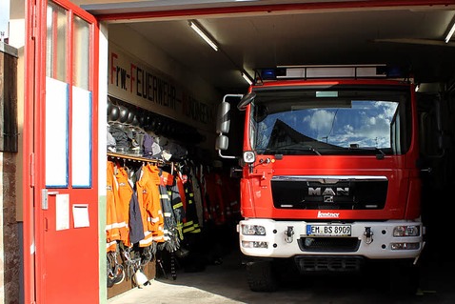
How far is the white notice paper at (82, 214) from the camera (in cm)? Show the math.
Endpoints: (80, 204), (80, 227)
True size ≈ 21.9 cm
Apparent size = 227 - 204 = 23 px
Focal length ≈ 570 px
Distance = focal length * true size / apparent size = 570 * 21.9 / 23 = 542.7 cm
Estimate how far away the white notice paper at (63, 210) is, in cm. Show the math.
Endpoints: (62, 194), (62, 230)
True size ≈ 31.5 cm
Apparent size = 230 - 194 = 36 px
Distance = focal length * true size / apparent size = 570 * 31.5 / 36 = 498.8 cm
